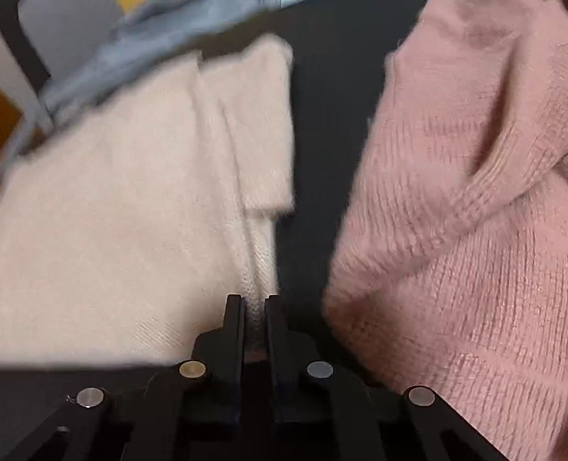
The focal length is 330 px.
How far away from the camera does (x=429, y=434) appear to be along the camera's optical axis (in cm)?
5.7

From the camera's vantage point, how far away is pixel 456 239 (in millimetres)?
134

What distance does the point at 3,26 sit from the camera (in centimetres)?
70.9

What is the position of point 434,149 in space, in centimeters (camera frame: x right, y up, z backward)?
(7.9, 4.1, -15.6)

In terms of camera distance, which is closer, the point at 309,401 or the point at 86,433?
the point at 86,433

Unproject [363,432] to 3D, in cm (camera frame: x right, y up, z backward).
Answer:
(1.7, -4.1, -5.7)

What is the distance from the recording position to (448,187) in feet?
0.458

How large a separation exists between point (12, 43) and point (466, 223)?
1.438 metres

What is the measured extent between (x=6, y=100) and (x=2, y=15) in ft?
1.740

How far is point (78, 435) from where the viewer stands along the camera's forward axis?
0.160 feet

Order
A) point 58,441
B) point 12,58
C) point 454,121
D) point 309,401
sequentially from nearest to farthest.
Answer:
point 58,441 < point 309,401 < point 454,121 < point 12,58

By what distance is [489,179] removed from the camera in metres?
0.130

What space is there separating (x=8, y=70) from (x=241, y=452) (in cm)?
166.5

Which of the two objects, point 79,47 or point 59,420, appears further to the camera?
point 79,47

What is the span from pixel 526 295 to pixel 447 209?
5.3cm

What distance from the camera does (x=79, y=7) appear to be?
68.9cm

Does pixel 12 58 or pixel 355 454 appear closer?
pixel 355 454

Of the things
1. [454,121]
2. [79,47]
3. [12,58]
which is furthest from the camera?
[12,58]

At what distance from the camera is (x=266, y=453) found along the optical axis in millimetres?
122

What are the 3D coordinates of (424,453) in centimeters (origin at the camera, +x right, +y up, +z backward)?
(3.0, -4.6, -5.2)

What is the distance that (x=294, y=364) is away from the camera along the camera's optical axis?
3.36 inches

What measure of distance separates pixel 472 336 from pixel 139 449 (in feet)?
0.385
